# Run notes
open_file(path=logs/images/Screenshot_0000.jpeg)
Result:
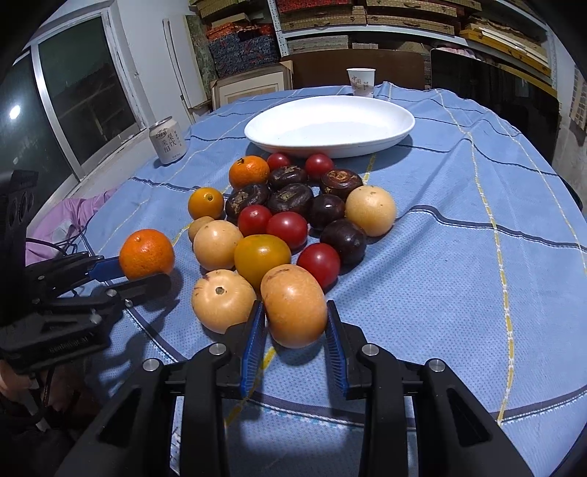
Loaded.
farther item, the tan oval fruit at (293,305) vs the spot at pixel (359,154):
the spot at pixel (359,154)
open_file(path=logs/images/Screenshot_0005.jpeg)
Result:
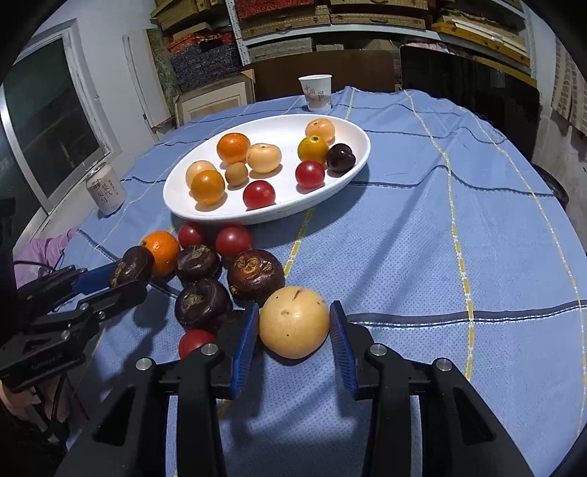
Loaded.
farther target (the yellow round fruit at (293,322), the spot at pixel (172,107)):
the spot at pixel (172,107)
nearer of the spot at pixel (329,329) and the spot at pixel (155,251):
the spot at pixel (329,329)
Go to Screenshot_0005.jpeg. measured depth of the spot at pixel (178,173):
0.267 meters
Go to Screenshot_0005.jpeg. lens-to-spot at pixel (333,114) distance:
0.410 meters
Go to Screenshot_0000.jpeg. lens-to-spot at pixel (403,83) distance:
0.943 meters
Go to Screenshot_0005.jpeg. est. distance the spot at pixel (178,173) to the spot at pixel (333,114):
0.335 meters
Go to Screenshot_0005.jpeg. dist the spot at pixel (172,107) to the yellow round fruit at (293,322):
1.820 meters
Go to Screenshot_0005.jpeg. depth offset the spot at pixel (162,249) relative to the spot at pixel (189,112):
-1.067 meters
